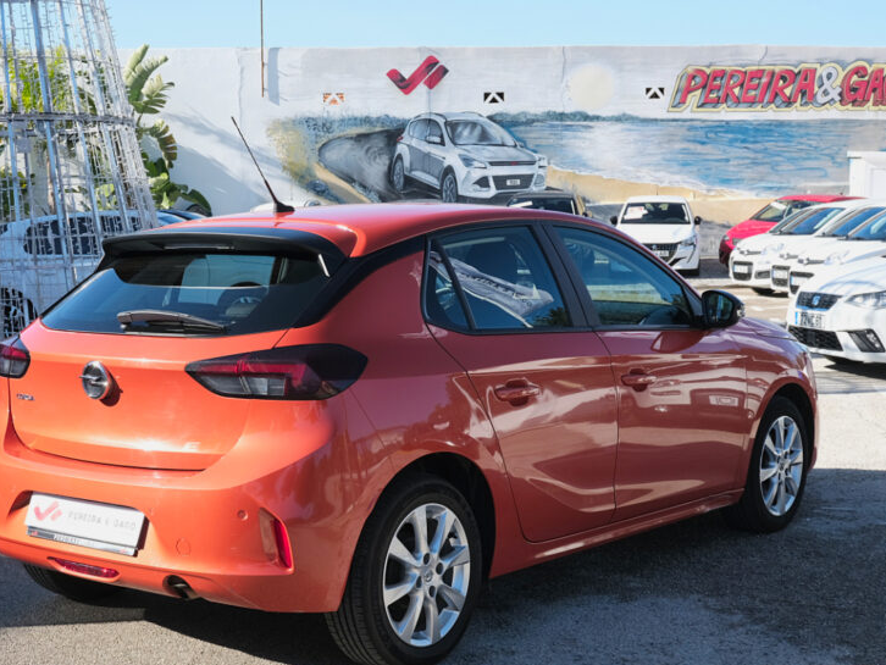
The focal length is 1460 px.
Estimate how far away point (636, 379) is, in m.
5.24
